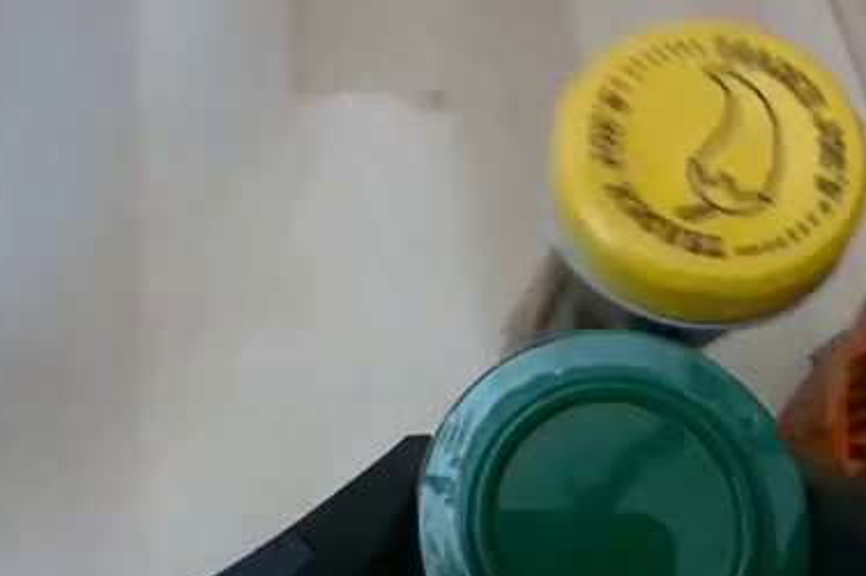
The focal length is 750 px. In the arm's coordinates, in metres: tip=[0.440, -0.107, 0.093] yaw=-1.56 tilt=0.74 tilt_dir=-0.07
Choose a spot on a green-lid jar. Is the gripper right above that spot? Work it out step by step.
Green-lid jar: at (613, 528)
Going straight down, the gripper lands at: (575, 476)
Offset right in the image ~ 0.000 m
Offset up in the image ~ -0.012 m
Image right, in the arm's axes = (cos(yaw), sin(yaw)) = (cos(-1.56), sin(-1.56)) = (0.011, -1.000)
Image up, in the arm's axes = (-sin(yaw), cos(yaw)) = (1.000, 0.011)
Move = offset right * image right + offset up * image up = 0.000 * (0.011, -1.000) + (-0.012) * (1.000, 0.011) = (-0.012, 0.000) m
Target = tip + move = (0.440, -0.107) + (-0.012, 0.000) = (0.428, -0.107) m
Length of the move = sqrt((-0.012)**2 + 0.000**2) = 0.012 m
Lined up (within 0.02 m)? 0.012 < 0.02, so yes
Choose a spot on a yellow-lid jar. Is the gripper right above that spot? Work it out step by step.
Yellow-lid jar: at (708, 167)
Going straight down, the gripper lands at: (575, 476)
Offset right in the image ~ 0.019 m
Offset up in the image ~ 0.042 m
Image right, in the arm's axes = (cos(yaw), sin(yaw)) = (cos(-1.56), sin(-1.56)) = (0.011, -1.000)
Image up, in the arm's axes = (-sin(yaw), cos(yaw)) = (1.000, 0.011)
Move = offset right * image right + offset up * image up = 0.019 * (0.011, -1.000) + 0.042 * (1.000, 0.011) = (0.042, -0.019) m
Target = tip + move = (0.440, -0.107) + (0.042, -0.019) = (0.482, -0.126) m
Length of the move = sqrt(0.042**2 + (-0.019)**2) = 0.046 m
Lined up (within 0.02 m)? 0.046 >= 0.02, so no
